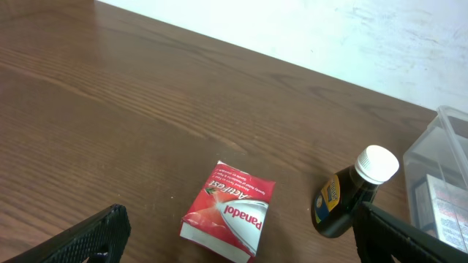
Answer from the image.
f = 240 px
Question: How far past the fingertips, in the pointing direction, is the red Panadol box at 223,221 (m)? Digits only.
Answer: 0.087

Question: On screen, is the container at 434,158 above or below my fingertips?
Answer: above

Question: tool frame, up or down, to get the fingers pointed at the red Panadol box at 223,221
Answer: down

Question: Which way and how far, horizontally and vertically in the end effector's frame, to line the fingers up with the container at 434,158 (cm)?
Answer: right 26.5, then down 9.7

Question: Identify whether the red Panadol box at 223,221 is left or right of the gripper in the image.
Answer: left

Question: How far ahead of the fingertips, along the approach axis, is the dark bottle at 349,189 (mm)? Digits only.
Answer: 106

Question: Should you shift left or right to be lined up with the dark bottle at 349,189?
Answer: right

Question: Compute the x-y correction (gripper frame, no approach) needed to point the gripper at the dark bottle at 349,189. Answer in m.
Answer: right 0.108, then down 0.075

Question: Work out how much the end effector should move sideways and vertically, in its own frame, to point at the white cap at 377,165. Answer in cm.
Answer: right 12.2, then down 4.3

